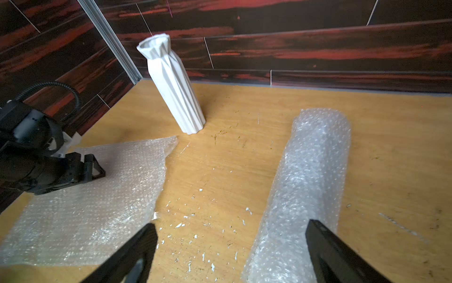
(1) Would nudging the camera leftward bring the rolled translucent bubble wrap @ (315, 171) closer to the middle of the view?
Solution: no
(2) From the wrist camera's view, if the gripper slides right, is it moving toward or away from the tall white faceted vase @ (175, 90)?
Solution: away from
